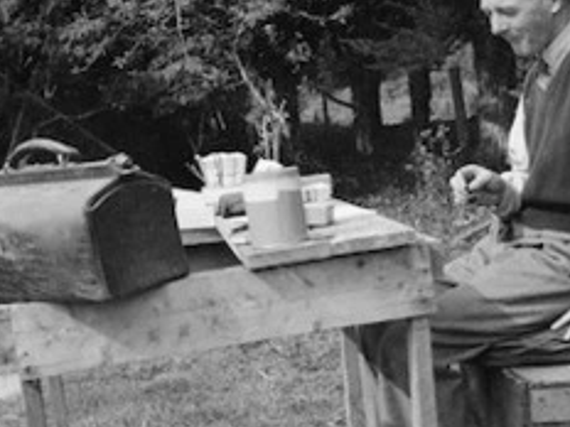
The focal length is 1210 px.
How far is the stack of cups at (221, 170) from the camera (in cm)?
406.2
